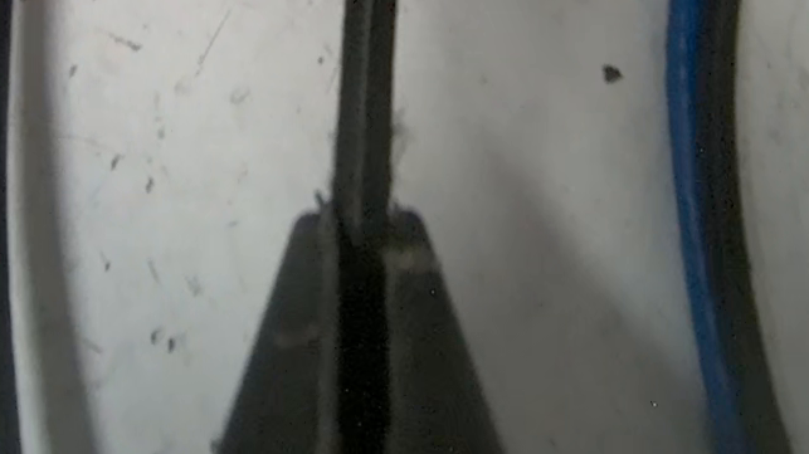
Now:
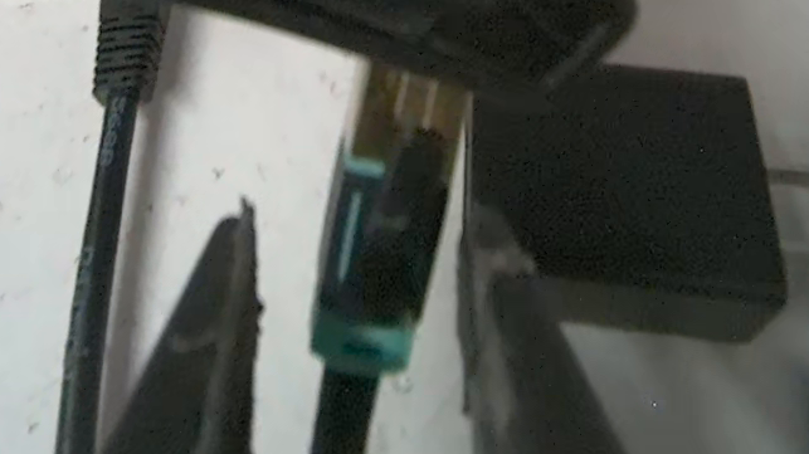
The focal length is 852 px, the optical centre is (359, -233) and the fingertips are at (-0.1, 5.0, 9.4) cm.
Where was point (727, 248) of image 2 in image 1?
out of view
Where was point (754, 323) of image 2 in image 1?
out of view
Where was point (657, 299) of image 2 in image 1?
out of view
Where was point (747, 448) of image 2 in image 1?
[602, 31]
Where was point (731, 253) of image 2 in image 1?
out of view
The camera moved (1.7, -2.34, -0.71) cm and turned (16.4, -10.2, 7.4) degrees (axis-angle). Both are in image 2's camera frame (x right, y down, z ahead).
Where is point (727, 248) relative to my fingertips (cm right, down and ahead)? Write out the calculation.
Same point in image 1: out of view, so can't triangulate
Depth by eye ≈ 13.3 cm
Right of the camera ≈ 5.8 cm
Down from the camera ≈ 7.0 cm
From the fingertips = (right, down, depth) - fingertips = (5.8, 7.0, 13.3) - (-0.1, 5.0, 9.4) = (5.9, 2.0, 3.9) cm
Would closing now pinch that exact spot? no
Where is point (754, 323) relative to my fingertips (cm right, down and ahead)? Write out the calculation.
Same point in image 1: out of view, so can't triangulate
Depth by eye ≈ 13.5 cm
Right of the camera ≈ 6.3 cm
Down from the camera ≈ 8.3 cm
From the fingertips = (right, down, depth) - fingertips = (6.3, 8.3, 13.5) - (-0.1, 5.0, 9.4) = (6.4, 3.3, 4.1) cm
Would closing now pinch that exact spot? no
